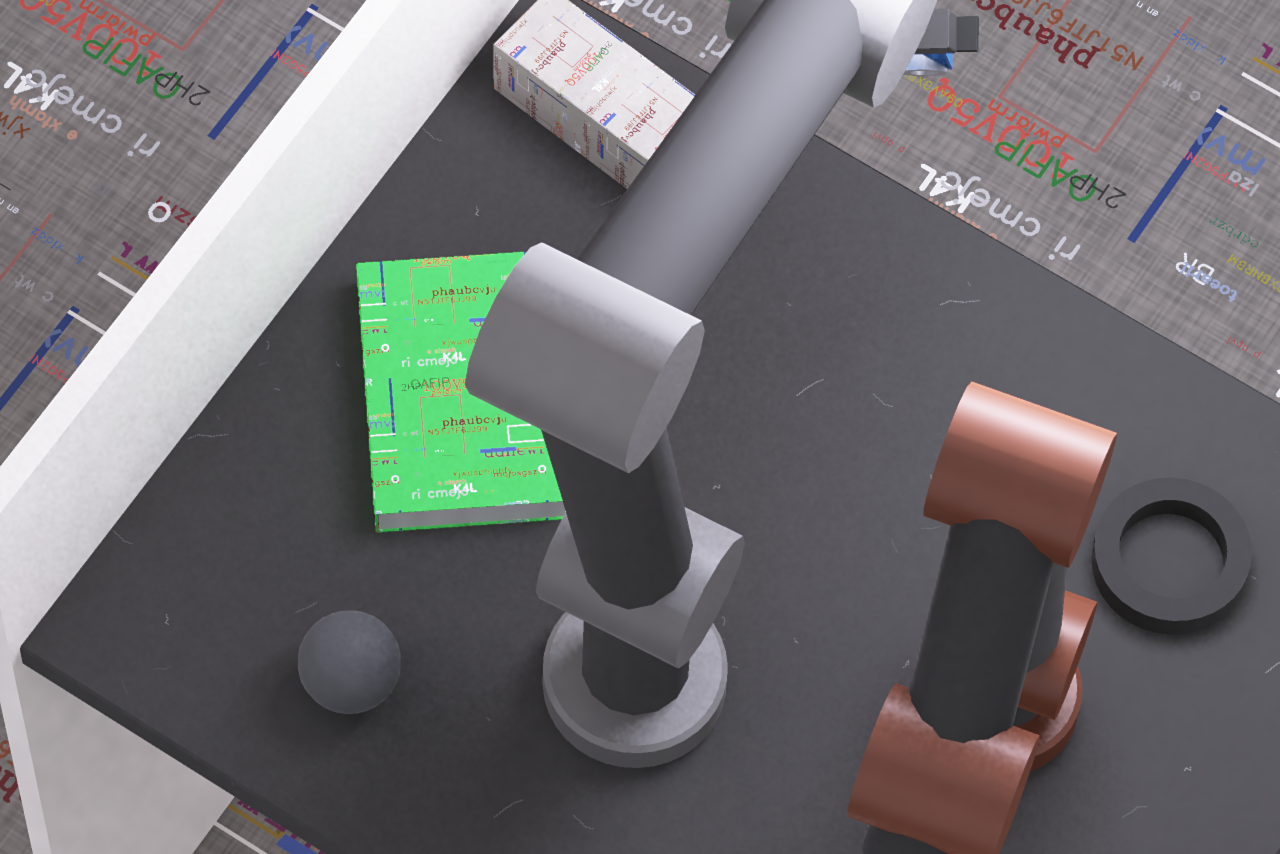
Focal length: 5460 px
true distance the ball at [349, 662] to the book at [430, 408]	0.22 m.
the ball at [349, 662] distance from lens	3.73 m.
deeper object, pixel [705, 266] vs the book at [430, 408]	The book at [430, 408].
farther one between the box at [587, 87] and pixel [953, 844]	The box at [587, 87].
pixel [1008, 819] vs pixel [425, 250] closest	Pixel [1008, 819].
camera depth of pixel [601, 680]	3.72 m.
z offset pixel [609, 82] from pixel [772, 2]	0.52 m.
